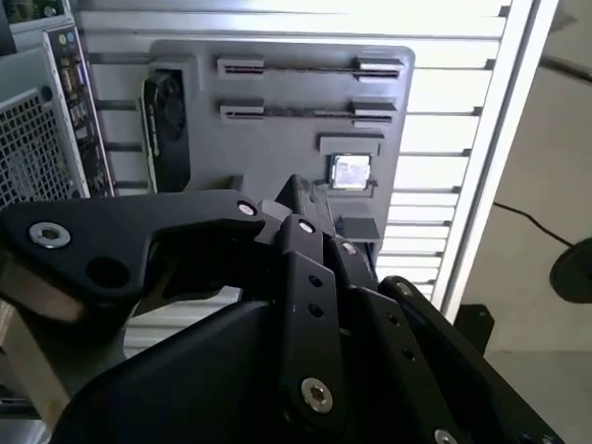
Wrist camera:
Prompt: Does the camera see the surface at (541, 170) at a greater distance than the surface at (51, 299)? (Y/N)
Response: Y

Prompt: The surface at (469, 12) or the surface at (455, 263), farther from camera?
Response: It's the surface at (455, 263).

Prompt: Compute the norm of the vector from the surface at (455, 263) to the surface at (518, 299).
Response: About 1334 millimetres.

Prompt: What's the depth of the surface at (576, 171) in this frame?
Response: 1285 millimetres from the camera.

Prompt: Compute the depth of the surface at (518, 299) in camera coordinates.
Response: Depth: 1573 millimetres.

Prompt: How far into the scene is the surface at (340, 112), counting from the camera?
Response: 345 millimetres from the camera.

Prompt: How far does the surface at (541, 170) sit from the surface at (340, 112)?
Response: Roughly 1190 millimetres.

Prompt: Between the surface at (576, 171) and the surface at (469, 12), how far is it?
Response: 1226 millimetres

